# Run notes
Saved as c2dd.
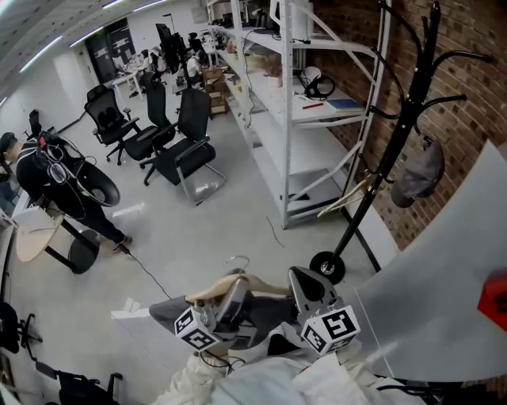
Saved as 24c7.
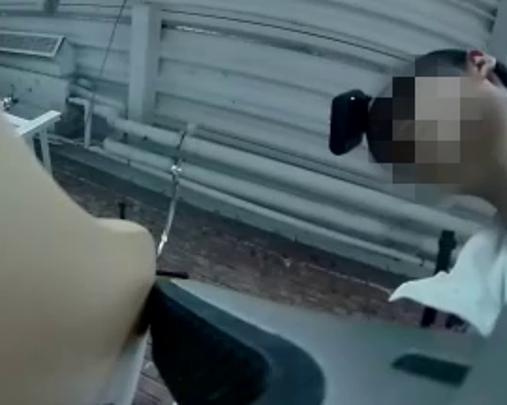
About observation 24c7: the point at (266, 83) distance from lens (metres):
1.63
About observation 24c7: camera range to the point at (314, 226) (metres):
1.66
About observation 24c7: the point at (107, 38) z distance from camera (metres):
1.50
